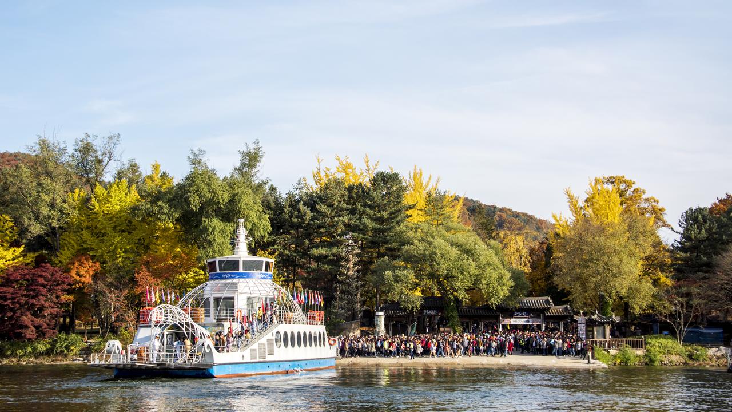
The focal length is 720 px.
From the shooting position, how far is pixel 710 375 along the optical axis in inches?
1906

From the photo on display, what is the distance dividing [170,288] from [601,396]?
39.7m

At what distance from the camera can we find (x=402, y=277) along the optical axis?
200 feet

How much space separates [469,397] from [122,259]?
40727 millimetres

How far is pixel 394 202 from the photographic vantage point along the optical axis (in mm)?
71562

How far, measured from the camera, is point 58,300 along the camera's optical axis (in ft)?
204

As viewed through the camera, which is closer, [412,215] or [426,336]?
[426,336]

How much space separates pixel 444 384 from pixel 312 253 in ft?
93.7

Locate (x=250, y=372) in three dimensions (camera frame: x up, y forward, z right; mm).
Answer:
(-10212, 44156, -7119)

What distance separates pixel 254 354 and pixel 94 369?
46.8 feet

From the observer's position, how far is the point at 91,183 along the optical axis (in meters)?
76.4

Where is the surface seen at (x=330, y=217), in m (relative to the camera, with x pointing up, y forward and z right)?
(-1.09, 70.19, -3.44)

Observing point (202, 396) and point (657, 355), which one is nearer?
point (202, 396)

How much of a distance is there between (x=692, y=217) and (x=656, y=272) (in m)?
6.71

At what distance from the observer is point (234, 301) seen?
49500 mm

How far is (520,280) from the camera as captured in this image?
66.2 m

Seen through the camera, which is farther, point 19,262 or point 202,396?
point 19,262

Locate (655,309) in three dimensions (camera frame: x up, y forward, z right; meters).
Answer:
(-9.07, 62.78, 25.32)

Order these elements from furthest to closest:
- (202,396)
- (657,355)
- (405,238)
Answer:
(405,238), (657,355), (202,396)

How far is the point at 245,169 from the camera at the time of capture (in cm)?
7700

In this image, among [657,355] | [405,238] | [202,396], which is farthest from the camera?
[405,238]

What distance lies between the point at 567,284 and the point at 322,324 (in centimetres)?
2199

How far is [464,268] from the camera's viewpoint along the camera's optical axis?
202ft
